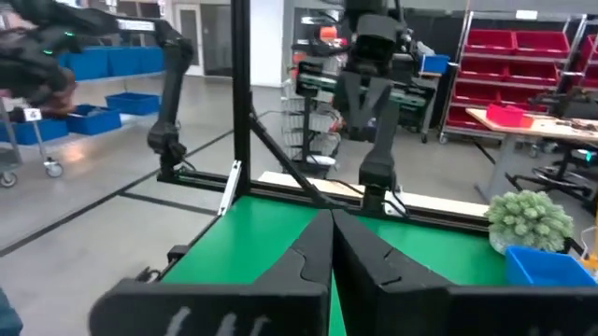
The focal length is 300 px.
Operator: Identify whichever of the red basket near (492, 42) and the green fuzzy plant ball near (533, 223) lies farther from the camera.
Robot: the red basket
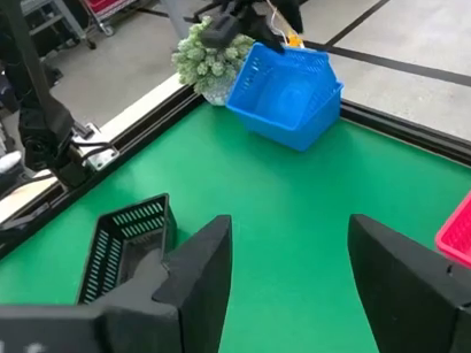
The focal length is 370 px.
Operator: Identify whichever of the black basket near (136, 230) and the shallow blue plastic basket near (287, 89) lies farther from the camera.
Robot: the shallow blue plastic basket
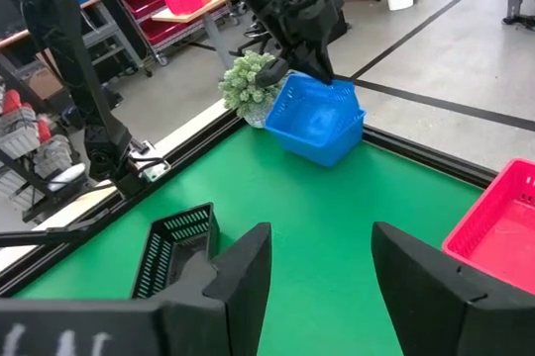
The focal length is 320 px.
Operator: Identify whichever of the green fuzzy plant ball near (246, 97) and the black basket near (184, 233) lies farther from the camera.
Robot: the green fuzzy plant ball
